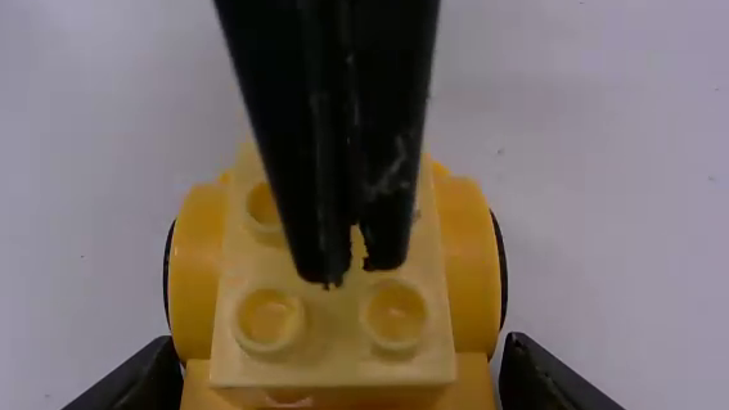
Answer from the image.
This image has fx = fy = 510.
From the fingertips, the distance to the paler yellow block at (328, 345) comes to 0.030 m.
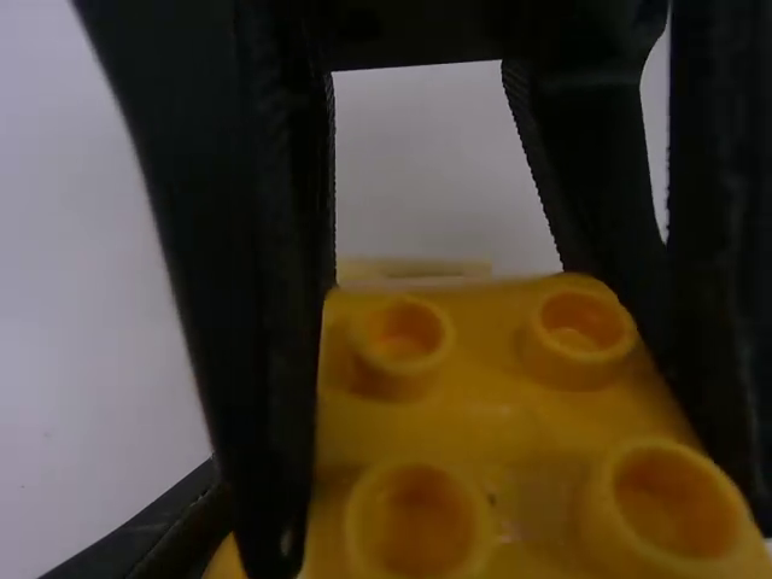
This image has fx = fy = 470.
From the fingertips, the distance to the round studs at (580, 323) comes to 0.057 m.
